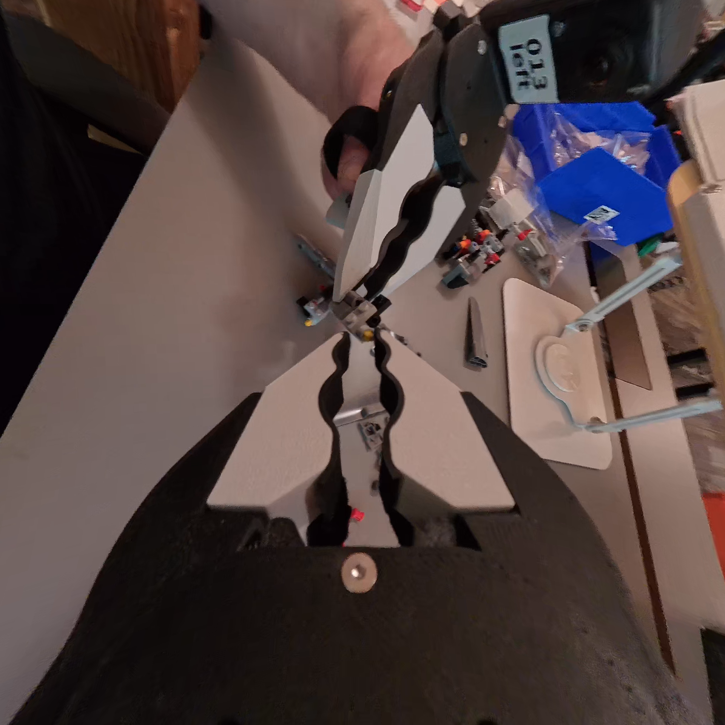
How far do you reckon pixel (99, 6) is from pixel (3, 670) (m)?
0.772 m

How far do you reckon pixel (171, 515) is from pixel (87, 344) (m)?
0.196 m

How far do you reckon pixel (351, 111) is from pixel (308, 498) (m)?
0.188 m

